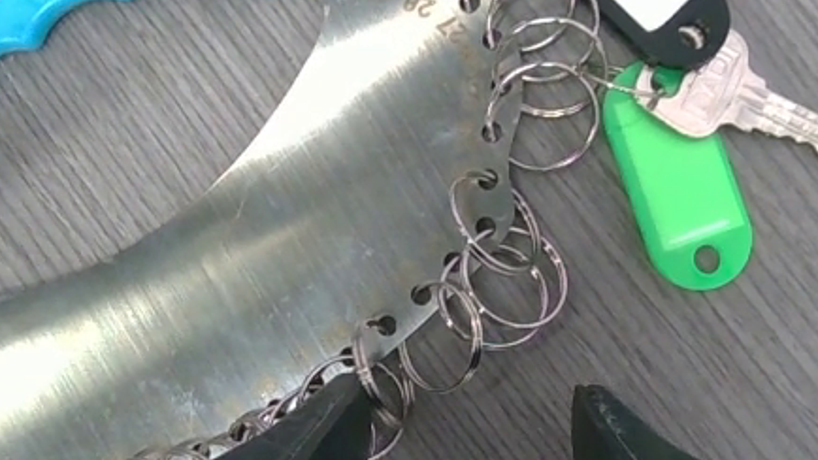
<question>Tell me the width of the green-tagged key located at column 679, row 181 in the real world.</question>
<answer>2.2 centimetres.</answer>
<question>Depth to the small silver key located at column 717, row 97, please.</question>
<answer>14.9 centimetres.</answer>
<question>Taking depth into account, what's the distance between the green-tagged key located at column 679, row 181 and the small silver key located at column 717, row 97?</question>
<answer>1.9 centimetres.</answer>
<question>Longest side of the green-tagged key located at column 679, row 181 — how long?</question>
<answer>3.6 centimetres.</answer>
